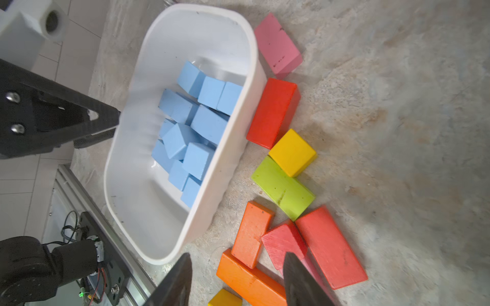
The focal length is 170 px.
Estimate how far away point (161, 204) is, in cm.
26.2
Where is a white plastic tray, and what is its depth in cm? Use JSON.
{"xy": [206, 35], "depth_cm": 20.0}
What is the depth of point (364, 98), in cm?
15.5
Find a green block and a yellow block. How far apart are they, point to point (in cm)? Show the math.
Green block: at (290, 194), depth: about 16.8 cm
Yellow block: at (293, 154), depth: about 15.4 cm
Gap in the image plane: about 3.6 cm
Depth gap = 16.8 - 15.4 = 1.4 cm
Straight-line distance = sqrt(gap in the image plane^2 + depth gap^2) = sqrt(3.6^2 + 1.4^2) = 3.9 cm
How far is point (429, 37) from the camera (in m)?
0.136
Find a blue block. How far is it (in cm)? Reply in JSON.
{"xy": [191, 78], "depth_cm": 21.2}
